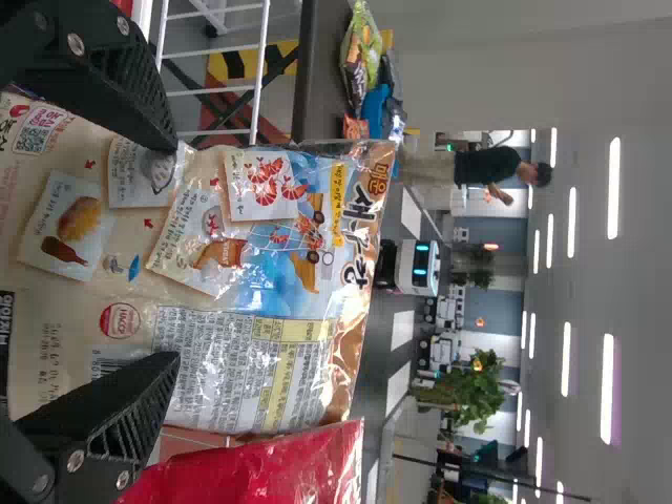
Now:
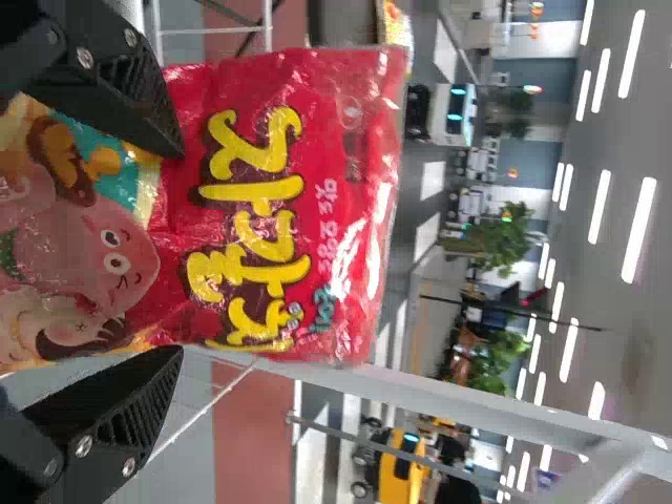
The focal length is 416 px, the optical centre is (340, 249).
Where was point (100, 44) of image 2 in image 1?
on the gripper
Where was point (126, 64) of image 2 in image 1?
on the gripper
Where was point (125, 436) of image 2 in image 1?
on the gripper
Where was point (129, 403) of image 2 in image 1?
on the gripper
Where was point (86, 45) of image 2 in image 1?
on the gripper
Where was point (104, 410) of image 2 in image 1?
on the gripper
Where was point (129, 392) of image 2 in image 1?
on the gripper
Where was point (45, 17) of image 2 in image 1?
on the gripper
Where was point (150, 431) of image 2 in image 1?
on the gripper
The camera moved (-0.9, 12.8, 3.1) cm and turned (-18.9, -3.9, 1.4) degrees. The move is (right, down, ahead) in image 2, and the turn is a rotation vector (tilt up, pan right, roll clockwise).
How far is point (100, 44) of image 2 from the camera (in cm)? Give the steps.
Same point in image 1: it moves with the camera, so can't triangulate
Depth by eye: about 10.6 cm
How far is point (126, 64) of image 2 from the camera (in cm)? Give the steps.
Same point in image 1: it moves with the camera, so can't triangulate
Depth by eye: about 11.7 cm
